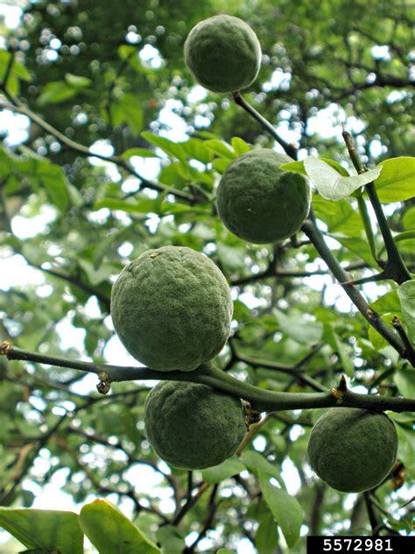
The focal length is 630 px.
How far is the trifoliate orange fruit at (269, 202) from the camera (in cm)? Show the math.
Endpoints: (263, 148), (263, 244)
Real span ≈ 3.7 cm
Span in pixels = 244 - 148 = 96 px
Distance = focal length × real span / span in pixels = 630 × 3.7 / 96 = 24.3 cm
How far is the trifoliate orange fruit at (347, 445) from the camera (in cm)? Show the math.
Endpoints: (307, 450), (397, 450)
Real span ≈ 3.3 cm
Span in pixels = 397 - 307 = 90 px
Distance = focal length × real span / span in pixels = 630 × 3.3 / 90 = 23.1 cm
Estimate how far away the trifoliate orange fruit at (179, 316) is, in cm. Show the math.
Endpoints: (171, 246), (171, 371)
Real span ≈ 4.0 cm
Span in pixels = 371 - 246 = 125 px
Distance = focal length × real span / span in pixels = 630 × 4.0 / 125 = 20.2 cm
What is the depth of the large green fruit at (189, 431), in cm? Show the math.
Endpoints: (144, 426), (246, 426)
Real span ≈ 3.5 cm
Span in pixels = 246 - 144 = 102 px
Distance = focal length × real span / span in pixels = 630 × 3.5 / 102 = 21.6 cm
